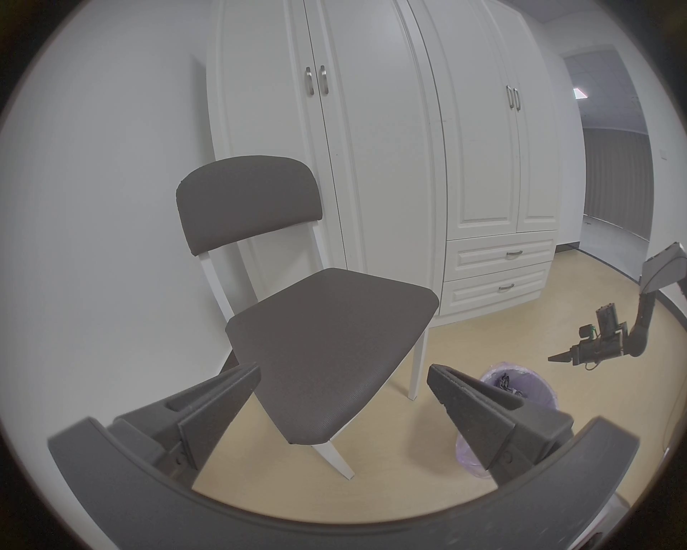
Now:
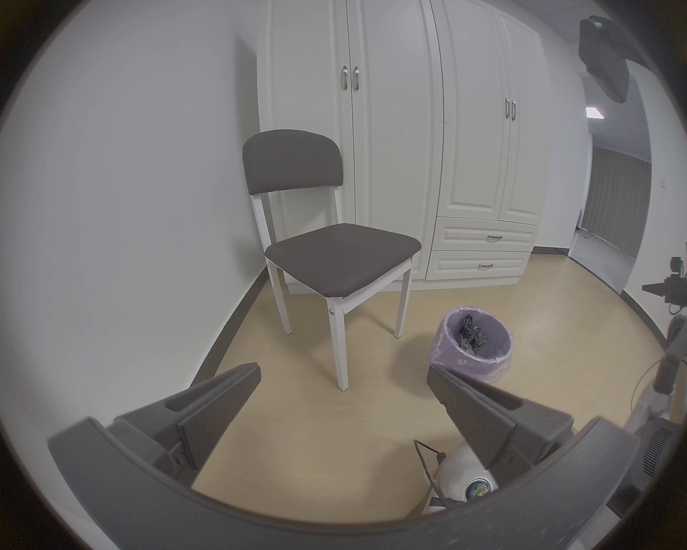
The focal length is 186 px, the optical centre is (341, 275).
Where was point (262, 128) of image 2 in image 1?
[216, 155]
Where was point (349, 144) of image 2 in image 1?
[325, 164]
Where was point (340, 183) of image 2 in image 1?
[320, 215]
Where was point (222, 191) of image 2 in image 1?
[184, 241]
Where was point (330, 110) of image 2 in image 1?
[296, 125]
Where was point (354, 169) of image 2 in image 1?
[336, 195]
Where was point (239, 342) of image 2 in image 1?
hidden
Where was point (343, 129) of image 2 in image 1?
[315, 146]
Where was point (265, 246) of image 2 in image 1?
[227, 318]
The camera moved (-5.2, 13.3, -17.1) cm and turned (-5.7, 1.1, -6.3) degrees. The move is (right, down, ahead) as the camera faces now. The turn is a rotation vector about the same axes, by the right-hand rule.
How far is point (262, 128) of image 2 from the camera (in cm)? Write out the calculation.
Match in image 1: (216, 155)
Lens distortion: too large to triangulate
Estimated depth ~ 62.6 cm
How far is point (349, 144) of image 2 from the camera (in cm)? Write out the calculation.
Match in image 1: (325, 164)
Lens distortion: too large to triangulate
Estimated depth ~ 67.4 cm
